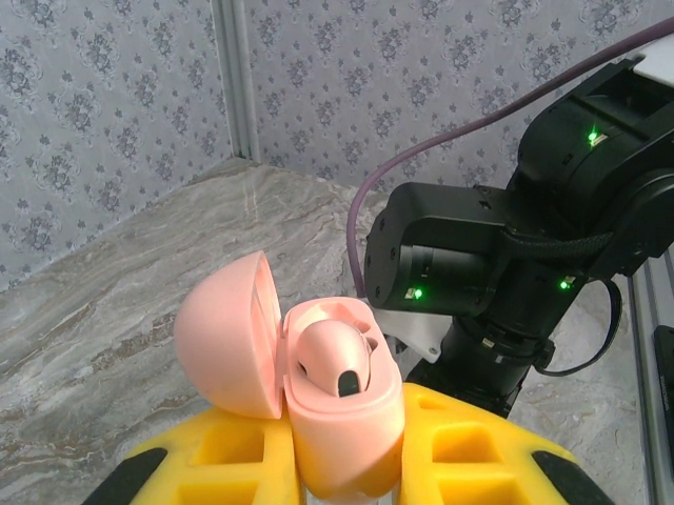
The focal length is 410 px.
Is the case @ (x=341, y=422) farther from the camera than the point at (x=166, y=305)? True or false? False.
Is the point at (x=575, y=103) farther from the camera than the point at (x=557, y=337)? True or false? False.
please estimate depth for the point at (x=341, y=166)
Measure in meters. 0.820
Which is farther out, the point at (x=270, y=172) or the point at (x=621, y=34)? point at (x=270, y=172)
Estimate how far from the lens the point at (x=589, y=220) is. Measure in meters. 0.192
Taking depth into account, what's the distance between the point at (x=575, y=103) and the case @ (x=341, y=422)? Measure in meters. 0.227
